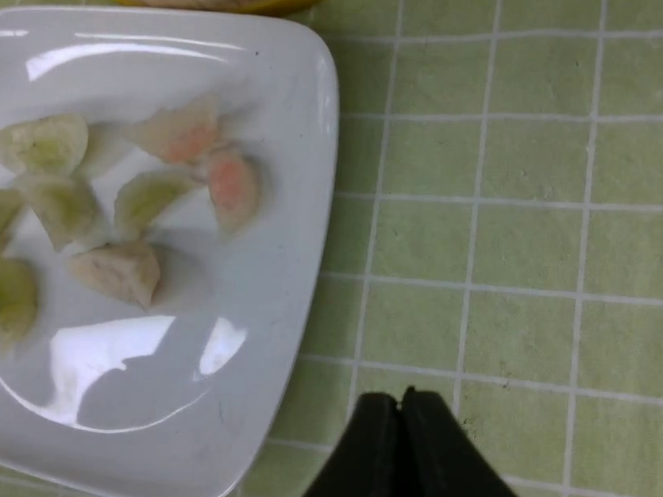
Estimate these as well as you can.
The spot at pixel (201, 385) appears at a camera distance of 34.8 centimeters.
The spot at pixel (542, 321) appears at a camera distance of 30.4 centimeters.
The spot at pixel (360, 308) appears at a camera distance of 33.4 centimeters.
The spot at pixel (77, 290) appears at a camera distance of 38.3 centimeters.
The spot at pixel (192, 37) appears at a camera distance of 37.9 centimeters.
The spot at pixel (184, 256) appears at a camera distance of 36.6 centimeters.
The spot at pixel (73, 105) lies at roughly 40.8 centimeters from the camera.
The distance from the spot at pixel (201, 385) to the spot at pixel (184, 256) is 6.5 centimeters.
